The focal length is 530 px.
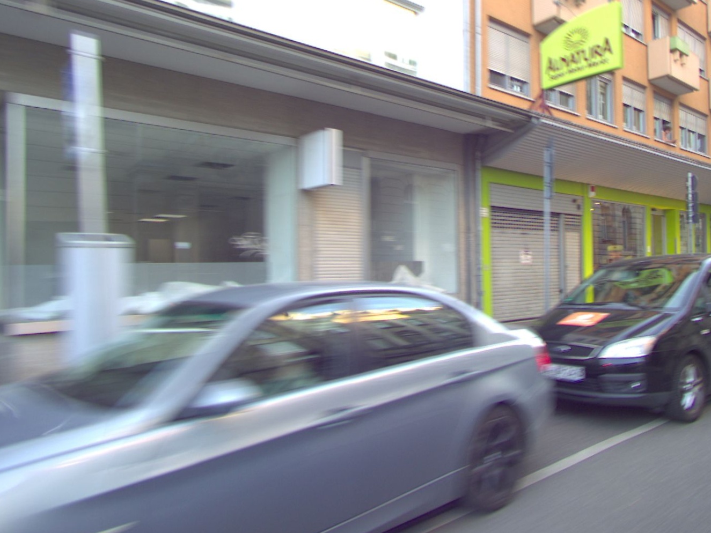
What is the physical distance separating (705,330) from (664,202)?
517 inches

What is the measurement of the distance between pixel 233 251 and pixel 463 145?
10352 millimetres

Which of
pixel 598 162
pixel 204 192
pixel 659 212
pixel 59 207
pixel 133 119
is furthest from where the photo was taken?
pixel 659 212

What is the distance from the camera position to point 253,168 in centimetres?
1075

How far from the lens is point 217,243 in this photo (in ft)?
64.8

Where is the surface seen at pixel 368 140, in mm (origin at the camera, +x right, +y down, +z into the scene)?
(237, -2126, 9227)

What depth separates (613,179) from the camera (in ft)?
44.3

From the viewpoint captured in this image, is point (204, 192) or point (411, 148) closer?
point (411, 148)

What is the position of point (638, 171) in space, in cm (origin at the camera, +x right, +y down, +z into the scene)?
(739, -237, 1336)

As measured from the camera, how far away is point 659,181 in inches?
571

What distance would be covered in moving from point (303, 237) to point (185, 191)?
677 cm

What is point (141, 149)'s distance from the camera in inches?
349

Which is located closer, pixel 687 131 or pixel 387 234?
pixel 387 234

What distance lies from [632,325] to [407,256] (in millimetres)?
6674

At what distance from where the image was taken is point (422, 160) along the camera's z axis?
998 centimetres

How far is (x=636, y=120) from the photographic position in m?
15.4

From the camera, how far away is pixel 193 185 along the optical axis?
42.7 ft

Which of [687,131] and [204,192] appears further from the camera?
[687,131]

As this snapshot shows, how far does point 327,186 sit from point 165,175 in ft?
14.9

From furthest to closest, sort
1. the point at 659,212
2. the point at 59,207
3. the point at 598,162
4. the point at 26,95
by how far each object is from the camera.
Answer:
the point at 659,212, the point at 598,162, the point at 59,207, the point at 26,95

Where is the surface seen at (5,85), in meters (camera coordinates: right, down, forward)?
(-3.91, -1.96, 6.20)

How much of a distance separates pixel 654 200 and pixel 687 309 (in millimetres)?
12485

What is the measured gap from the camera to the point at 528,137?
10.1 meters
